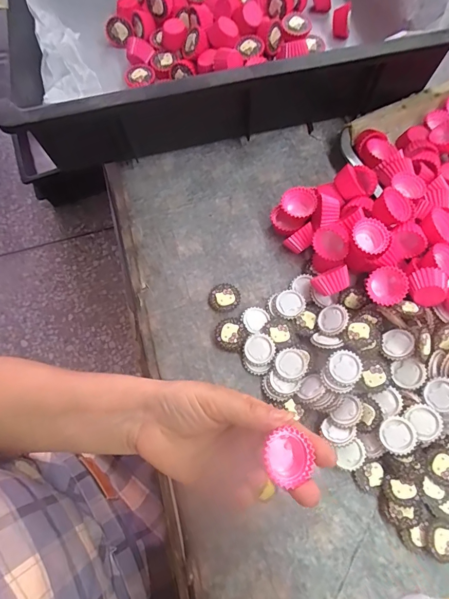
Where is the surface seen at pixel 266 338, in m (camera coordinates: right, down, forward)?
(0.037, 0.035, 0.344)

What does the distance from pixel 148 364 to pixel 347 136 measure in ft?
1.010

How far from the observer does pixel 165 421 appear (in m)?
0.264

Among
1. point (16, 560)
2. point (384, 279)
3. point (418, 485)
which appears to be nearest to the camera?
point (16, 560)

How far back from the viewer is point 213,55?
1.370ft

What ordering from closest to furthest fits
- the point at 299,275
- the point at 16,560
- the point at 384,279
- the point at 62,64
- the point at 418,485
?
the point at 16,560
the point at 418,485
the point at 384,279
the point at 299,275
the point at 62,64

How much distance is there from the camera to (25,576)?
21.8 centimetres

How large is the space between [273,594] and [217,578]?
4.3cm

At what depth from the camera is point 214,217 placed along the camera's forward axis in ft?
1.318

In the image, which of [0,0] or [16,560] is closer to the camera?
[16,560]

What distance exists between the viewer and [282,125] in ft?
1.411

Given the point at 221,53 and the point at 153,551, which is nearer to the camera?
the point at 153,551

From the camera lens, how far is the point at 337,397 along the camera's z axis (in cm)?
31.6

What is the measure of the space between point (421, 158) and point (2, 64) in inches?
15.90

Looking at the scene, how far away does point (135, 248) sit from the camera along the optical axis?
392 millimetres

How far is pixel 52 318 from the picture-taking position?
1146 millimetres

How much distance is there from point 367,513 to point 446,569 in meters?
0.063

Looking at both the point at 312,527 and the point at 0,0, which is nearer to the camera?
the point at 312,527

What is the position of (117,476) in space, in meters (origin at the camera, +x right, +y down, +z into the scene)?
(-0.115, 0.191, 0.419)

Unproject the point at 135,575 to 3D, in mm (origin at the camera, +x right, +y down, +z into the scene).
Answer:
(-78, 242, 341)

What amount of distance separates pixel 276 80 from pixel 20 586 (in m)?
0.412

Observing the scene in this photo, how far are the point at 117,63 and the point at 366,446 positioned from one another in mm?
527

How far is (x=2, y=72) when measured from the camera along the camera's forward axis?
0.351 metres
